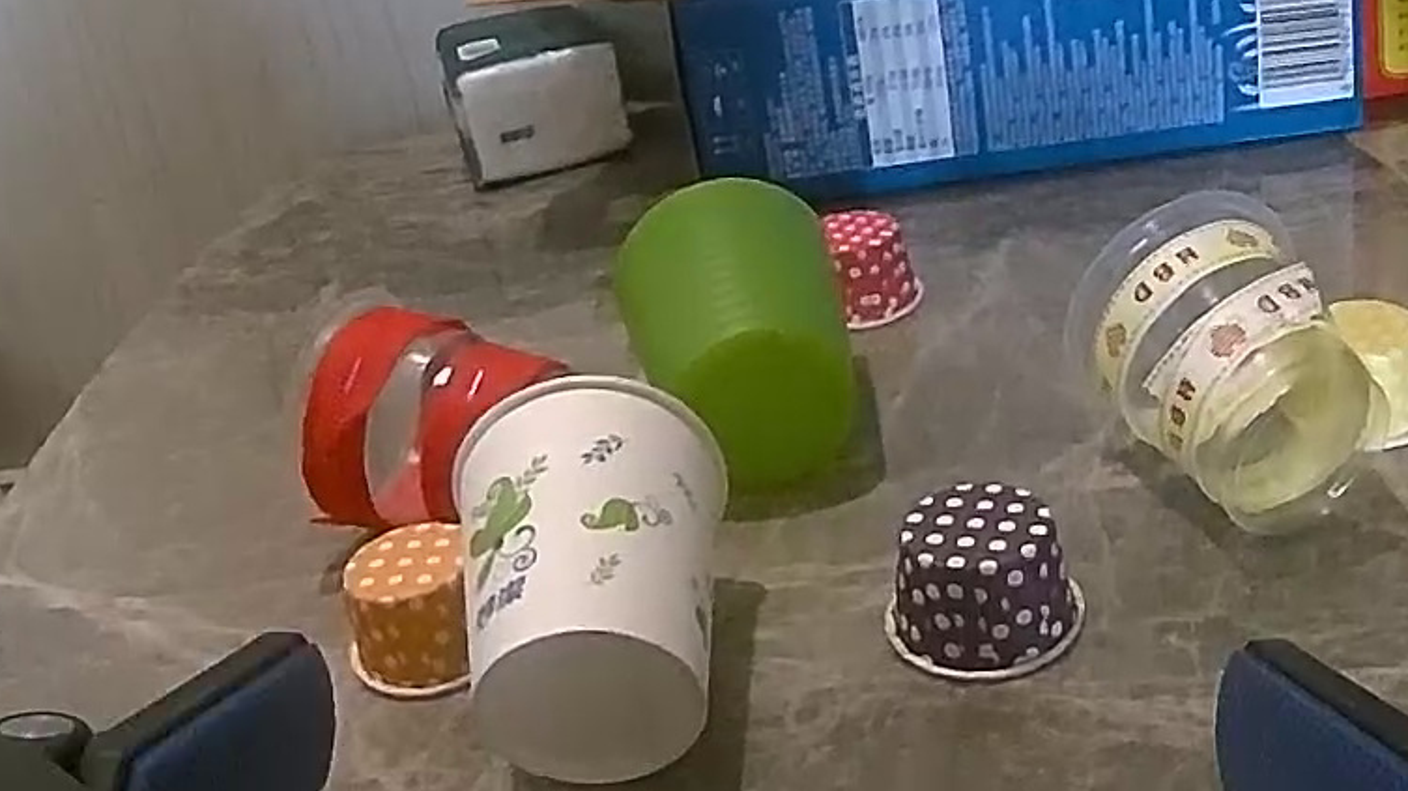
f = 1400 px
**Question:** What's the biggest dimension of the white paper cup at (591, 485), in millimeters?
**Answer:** In the real world, the longest dimension of the white paper cup at (591, 485) is about 97 mm.

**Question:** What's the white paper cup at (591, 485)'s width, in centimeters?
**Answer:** A grasp on the white paper cup at (591, 485) requires a jaw opening of about 5.5 cm.

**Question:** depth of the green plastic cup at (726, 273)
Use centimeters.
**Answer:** The green plastic cup at (726, 273) lies at roughly 41.2 cm from the camera.

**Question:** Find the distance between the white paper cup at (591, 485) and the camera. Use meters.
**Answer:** Relative to the camera, the white paper cup at (591, 485) sits at a depth of 0.313 m.

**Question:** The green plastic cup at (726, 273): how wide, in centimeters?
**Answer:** The physical width of the green plastic cup at (726, 273) comes out to 6.1 cm.

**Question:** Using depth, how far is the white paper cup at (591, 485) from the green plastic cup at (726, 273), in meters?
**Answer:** The green plastic cup at (726, 273) lies at a distance from the white paper cup at (591, 485) of about 0.114 m.

